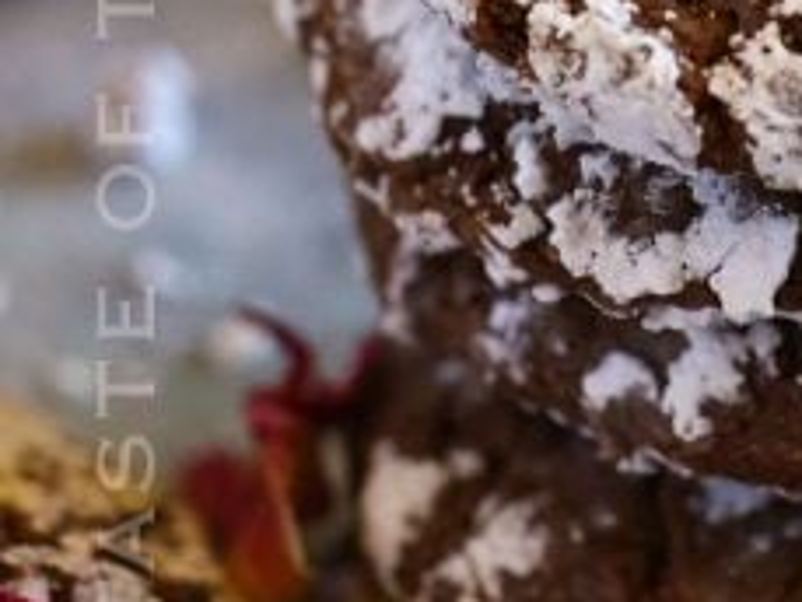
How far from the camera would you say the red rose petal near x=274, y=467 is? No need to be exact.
347 millimeters
